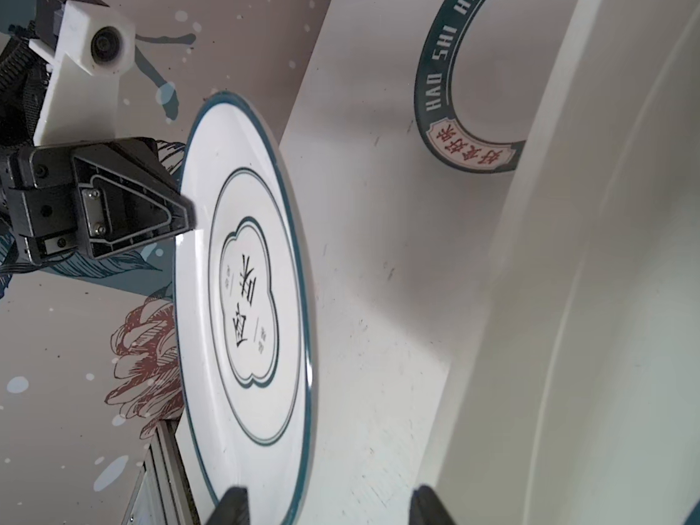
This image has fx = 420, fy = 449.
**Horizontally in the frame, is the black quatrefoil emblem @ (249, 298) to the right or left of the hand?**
left

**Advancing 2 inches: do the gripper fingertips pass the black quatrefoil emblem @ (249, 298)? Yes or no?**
no

